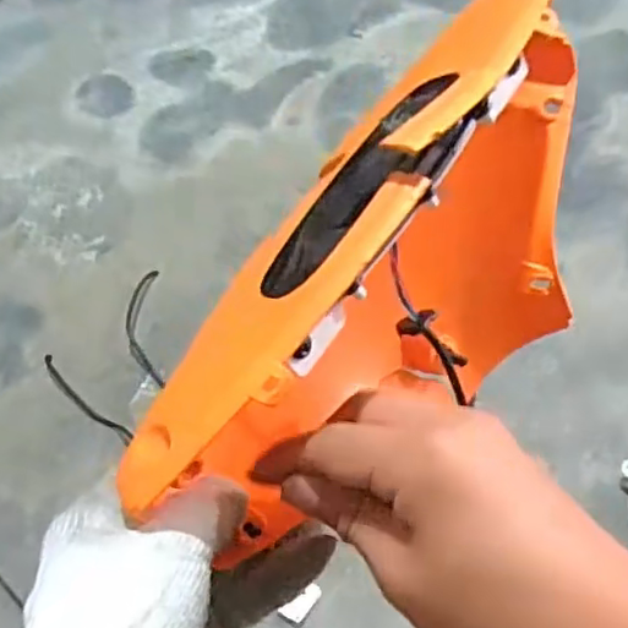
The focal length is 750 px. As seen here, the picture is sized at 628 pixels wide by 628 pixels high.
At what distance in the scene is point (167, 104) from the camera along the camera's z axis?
1179 millimetres

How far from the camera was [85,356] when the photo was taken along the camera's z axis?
95.5cm

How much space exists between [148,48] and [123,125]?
187 millimetres

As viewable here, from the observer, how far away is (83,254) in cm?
105.1

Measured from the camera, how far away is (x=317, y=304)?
258 mm

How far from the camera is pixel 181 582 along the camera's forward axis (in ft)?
0.80

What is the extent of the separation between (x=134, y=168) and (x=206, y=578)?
0.94 meters

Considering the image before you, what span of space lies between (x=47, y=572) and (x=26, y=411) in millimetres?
700

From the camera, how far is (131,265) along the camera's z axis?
3.462 ft

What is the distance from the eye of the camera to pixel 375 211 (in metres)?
0.27

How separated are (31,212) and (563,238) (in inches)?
28.66

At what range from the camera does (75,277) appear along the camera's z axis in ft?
3.36

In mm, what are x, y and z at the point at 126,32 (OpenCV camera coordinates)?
(-316, -467, 1301)

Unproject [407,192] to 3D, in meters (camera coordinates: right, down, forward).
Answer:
(0.032, -0.041, 0.267)

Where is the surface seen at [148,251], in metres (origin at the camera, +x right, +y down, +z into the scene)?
(-0.236, -0.086, 1.070)

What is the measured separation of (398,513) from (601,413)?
684 millimetres

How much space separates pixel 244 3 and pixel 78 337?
0.67 meters

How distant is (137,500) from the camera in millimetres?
256
